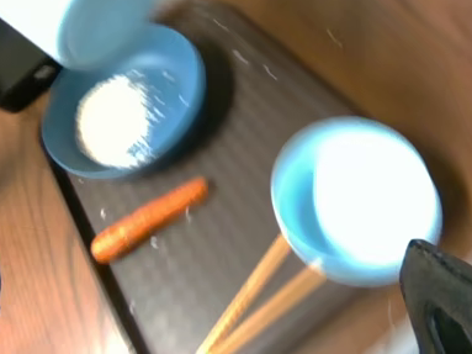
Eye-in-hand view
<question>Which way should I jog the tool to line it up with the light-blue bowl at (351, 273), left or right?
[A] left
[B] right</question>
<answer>[B]</answer>
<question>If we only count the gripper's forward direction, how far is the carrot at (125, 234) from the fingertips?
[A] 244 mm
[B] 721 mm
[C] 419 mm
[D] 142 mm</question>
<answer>[A]</answer>
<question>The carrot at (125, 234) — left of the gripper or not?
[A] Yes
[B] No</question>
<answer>[A]</answer>
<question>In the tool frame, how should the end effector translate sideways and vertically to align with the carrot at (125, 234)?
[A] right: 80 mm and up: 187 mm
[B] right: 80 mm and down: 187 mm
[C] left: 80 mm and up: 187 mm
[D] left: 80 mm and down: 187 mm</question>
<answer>[D]</answer>
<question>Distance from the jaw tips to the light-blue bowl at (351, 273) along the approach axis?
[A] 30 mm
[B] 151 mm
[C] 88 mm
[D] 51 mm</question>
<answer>[B]</answer>
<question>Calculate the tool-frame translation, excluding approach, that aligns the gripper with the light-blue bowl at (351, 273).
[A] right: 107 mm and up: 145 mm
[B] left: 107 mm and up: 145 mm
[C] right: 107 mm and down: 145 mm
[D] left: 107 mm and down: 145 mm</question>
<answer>[C]</answer>
